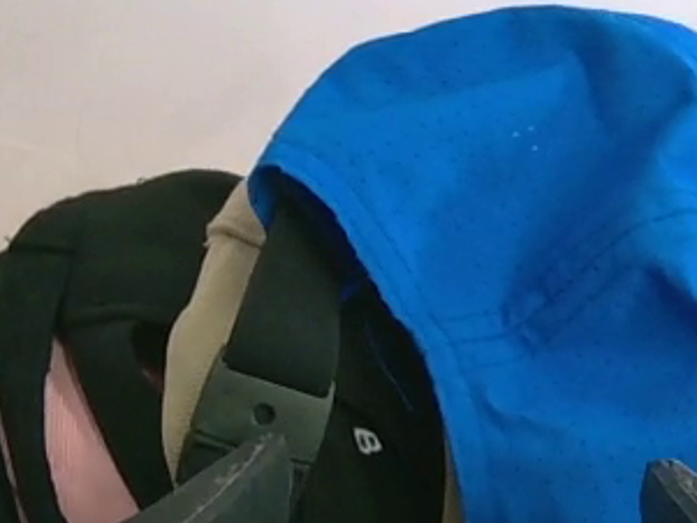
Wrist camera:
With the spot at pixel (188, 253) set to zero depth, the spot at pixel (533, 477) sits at -3.6 centimeters.
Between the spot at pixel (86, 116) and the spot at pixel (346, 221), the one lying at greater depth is the spot at pixel (86, 116).
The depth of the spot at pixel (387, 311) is 18.6 centimeters.
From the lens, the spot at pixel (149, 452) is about 17.9 centimeters away.
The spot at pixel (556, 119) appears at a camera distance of 19.3 centimeters.
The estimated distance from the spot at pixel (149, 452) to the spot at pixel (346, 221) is 5.9 centimeters.
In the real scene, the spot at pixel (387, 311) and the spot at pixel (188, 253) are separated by 4.6 centimeters, point to point.
